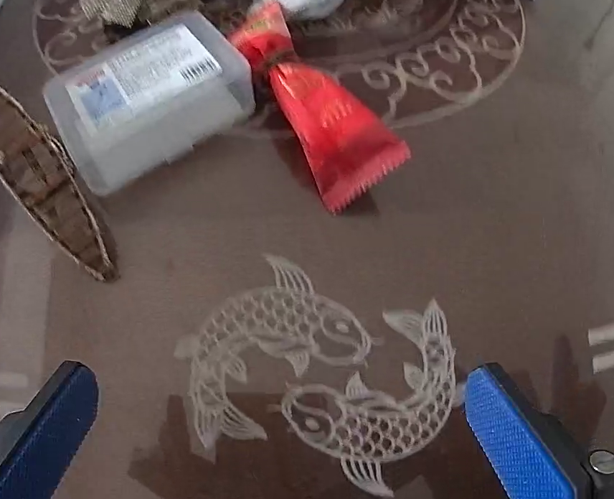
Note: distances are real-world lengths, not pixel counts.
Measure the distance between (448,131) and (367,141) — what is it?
66mm

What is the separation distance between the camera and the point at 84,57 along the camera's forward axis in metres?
0.227

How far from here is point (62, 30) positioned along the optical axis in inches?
9.34

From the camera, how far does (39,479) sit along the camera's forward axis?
72 millimetres

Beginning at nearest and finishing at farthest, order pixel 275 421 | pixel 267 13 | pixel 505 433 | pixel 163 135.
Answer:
pixel 505 433, pixel 275 421, pixel 163 135, pixel 267 13

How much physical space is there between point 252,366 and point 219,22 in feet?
0.662

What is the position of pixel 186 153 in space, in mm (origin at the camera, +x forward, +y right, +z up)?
(205, -58, 47)

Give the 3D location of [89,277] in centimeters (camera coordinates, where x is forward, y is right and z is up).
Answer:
(17.8, -9.6, -1.3)

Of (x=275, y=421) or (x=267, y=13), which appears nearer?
(x=275, y=421)

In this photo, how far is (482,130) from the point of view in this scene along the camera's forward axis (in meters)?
0.223

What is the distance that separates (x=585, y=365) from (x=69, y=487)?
0.238 metres

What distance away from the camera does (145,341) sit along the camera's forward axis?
170 mm

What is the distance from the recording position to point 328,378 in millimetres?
170

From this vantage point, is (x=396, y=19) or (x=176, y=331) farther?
(x=396, y=19)

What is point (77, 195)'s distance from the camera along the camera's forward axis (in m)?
0.167

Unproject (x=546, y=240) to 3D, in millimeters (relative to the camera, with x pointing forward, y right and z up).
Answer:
(201, 122, 4)

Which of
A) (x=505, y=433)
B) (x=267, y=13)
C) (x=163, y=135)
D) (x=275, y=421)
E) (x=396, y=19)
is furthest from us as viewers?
(x=396, y=19)

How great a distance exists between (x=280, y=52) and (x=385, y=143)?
0.070m

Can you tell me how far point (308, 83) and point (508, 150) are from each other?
11.6 cm

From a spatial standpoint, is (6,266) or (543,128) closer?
(6,266)

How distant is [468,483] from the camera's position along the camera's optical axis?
156 mm

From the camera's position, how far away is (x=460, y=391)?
17.1 centimetres

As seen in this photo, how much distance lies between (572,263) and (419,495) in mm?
135
